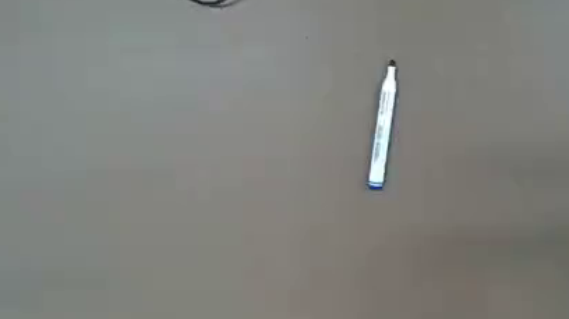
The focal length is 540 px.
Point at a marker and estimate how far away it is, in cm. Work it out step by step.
Pixel: (389, 85)
Endpoints: (374, 189), (392, 61)
Apparent size = √((392 - 374)² + (189 - 61)²) = 129 px
Actual size ≈ 13.7 cm
Distance from the camera = focal length × actual size / apparent size = 540 × 13.7 / 129 = 57.3 cm
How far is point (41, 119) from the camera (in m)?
0.592
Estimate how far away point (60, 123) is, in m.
0.592
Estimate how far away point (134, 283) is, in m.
0.623
